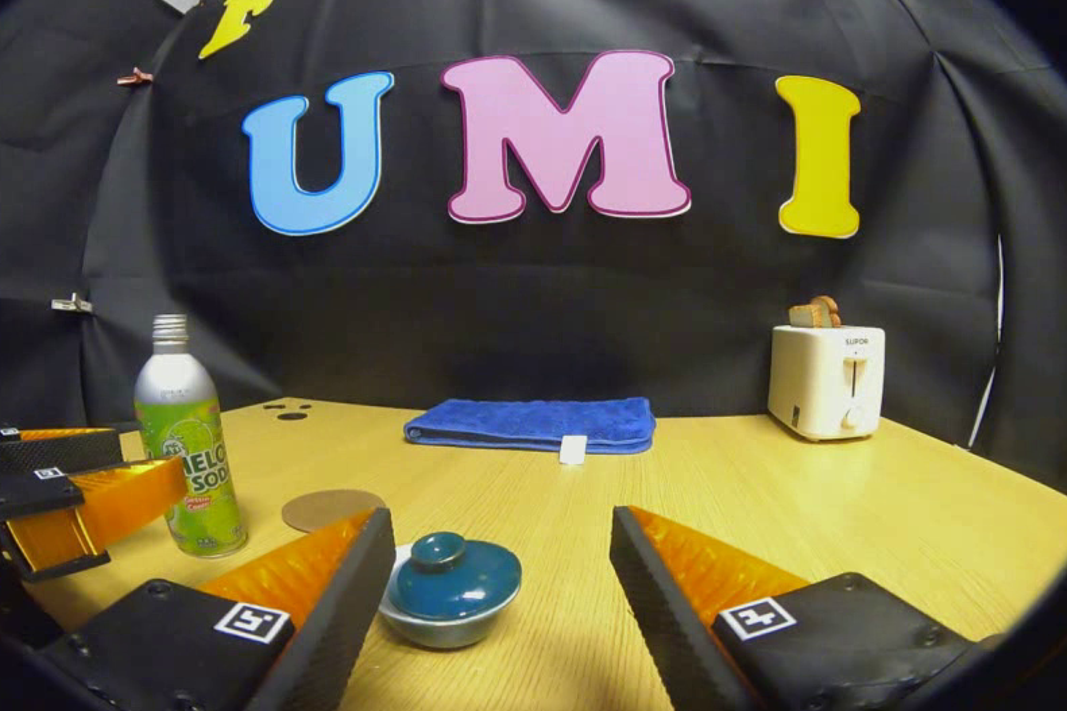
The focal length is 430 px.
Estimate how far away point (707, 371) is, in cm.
66.8
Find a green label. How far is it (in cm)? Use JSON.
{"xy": [182, 427], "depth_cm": 22.3}
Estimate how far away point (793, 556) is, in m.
0.22
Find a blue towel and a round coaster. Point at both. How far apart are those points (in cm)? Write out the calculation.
Blue towel: pixel (459, 424), depth ≈ 64.4 cm
Round coaster: pixel (320, 507), depth ≈ 35.8 cm
Offset in the image plane ≈ 11.4 cm
Depth offset = 64.4 - 35.8 = 28.6 cm
Distance = sqrt(offset in the image plane^2 + depth offset^2) = sqrt(11.4^2 + 28.6^2) = 30.8 cm
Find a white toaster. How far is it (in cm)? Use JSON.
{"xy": [824, 383], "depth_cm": 43.4}
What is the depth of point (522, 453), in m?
0.56
